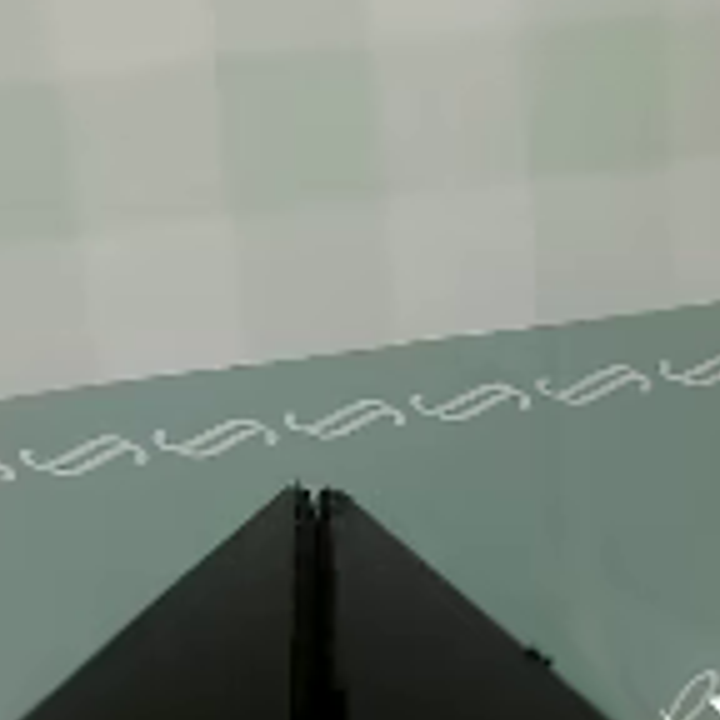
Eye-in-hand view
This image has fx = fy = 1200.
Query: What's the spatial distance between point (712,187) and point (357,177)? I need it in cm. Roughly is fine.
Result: 10 cm.
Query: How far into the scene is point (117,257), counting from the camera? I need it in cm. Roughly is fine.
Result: 30 cm.
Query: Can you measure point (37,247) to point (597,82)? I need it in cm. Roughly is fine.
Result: 15 cm.
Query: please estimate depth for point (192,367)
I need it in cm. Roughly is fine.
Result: 31 cm.
